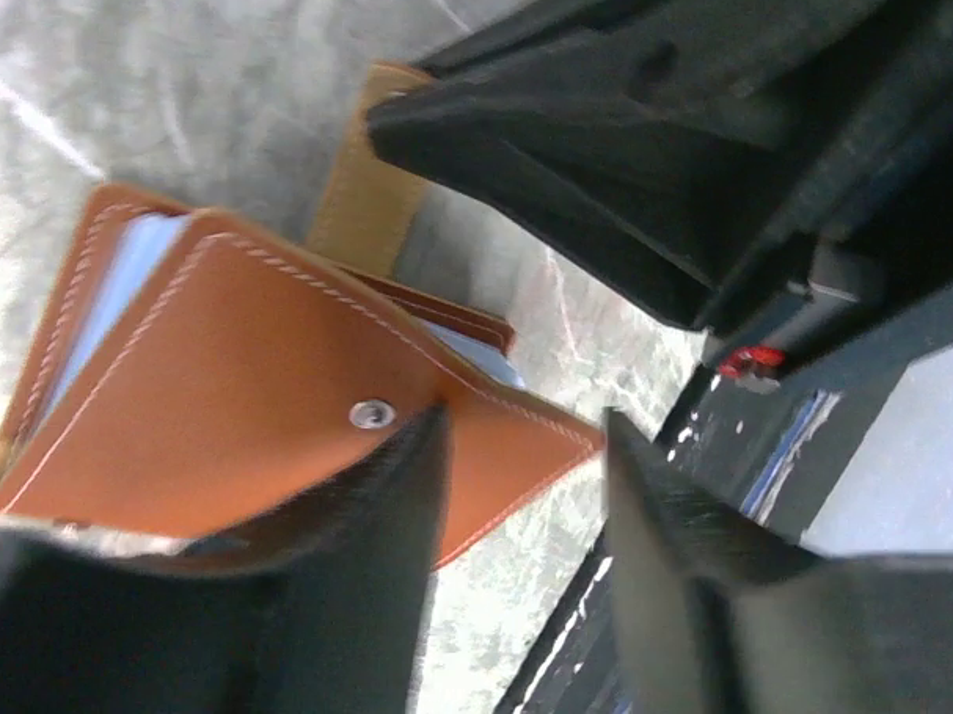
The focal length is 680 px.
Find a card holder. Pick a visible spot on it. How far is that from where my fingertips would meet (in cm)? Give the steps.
Where the fingertips would meet: at (526, 421), depth ~ 14.9 cm
Card holder: at (197, 424), depth ~ 13.1 cm
Ahead = object depth - fingertip depth = 13.1 - 14.9 = -1.8 cm
Right of the fingertips ~ -6.3 cm
Down from the fingertips ~ -0.1 cm
Distance = sqrt(ahead**2 + right**2 + down**2) = sqrt((-1.8)**2 + (-6.3)**2 + (-0.1)**2) = 6.6 cm
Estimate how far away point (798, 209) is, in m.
0.089
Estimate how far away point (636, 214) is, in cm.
12.1
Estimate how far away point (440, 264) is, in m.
0.174
